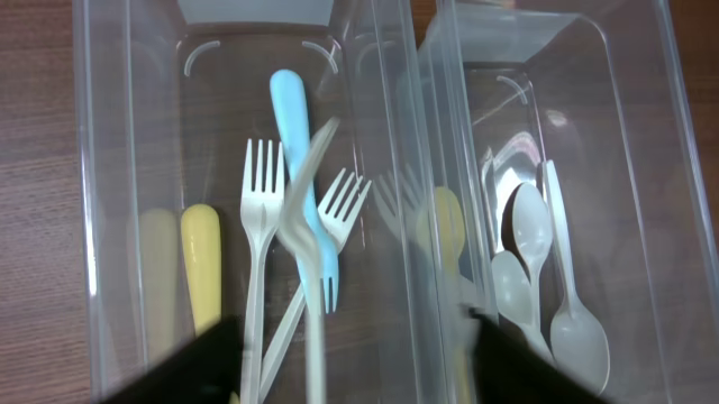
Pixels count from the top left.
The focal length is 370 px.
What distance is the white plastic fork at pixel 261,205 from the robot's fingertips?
I'd put it at 6 inches.
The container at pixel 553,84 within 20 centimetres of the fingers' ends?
nope
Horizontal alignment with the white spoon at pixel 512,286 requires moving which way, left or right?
Right, judging by the image.
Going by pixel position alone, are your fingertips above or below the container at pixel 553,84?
The fingertips appear below the container at pixel 553,84 in the picture.
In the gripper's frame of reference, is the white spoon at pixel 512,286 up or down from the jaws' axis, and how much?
It's 4 inches down in the gripper's frame.
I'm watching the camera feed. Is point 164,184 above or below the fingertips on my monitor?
Point 164,184 appears above the fingertips in the 2D image.
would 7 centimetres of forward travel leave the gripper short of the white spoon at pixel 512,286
yep
